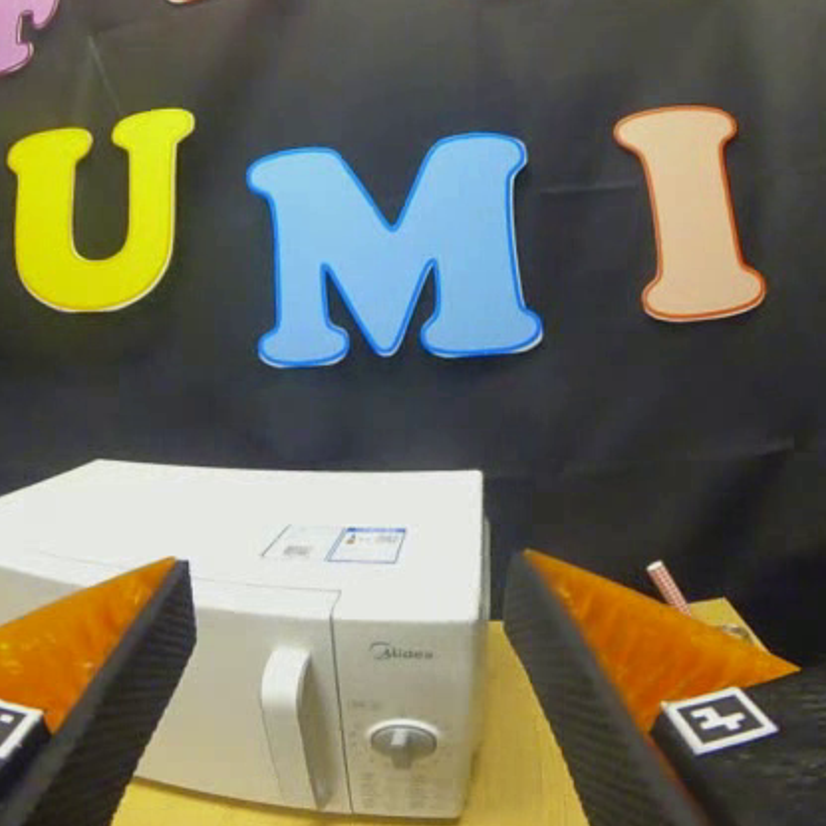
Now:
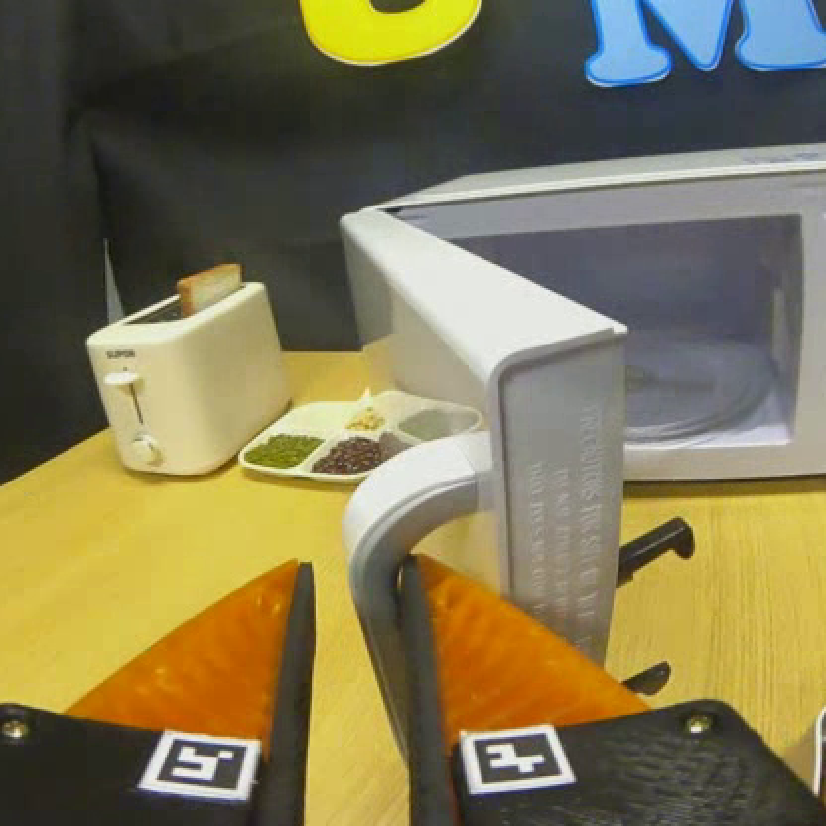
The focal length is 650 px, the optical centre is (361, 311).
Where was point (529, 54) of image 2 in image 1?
[212, 320]
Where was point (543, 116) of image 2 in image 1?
[221, 388]
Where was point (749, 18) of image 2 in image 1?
[442, 297]
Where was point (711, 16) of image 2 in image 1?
[400, 294]
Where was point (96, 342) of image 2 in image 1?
out of view
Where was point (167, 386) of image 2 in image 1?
out of view
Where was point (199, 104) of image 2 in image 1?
out of view
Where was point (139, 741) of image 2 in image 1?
on the gripper
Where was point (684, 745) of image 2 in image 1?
on the gripper
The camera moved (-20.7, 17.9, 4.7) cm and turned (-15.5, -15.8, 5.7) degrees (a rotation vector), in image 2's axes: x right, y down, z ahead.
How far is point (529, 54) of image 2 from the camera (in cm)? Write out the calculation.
In image 1: (212, 320)
Lens distortion: too large to triangulate
Estimated depth ~ 77.8 cm
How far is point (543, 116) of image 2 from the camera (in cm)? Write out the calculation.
In image 1: (221, 388)
Lens distortion: too large to triangulate
Estimated depth ~ 79.6 cm
